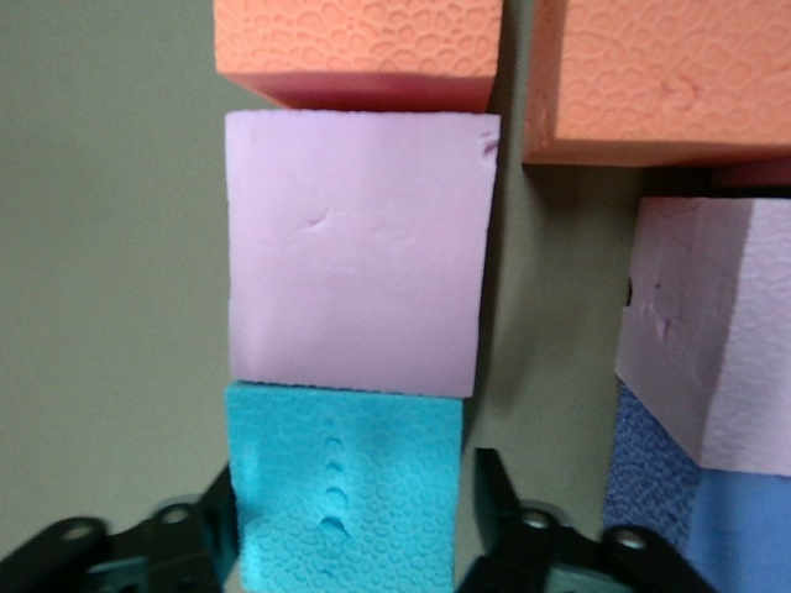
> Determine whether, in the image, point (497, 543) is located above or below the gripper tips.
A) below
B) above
A
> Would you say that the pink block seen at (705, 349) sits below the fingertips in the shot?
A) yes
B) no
B
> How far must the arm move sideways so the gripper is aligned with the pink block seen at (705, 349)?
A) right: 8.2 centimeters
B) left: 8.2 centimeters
A
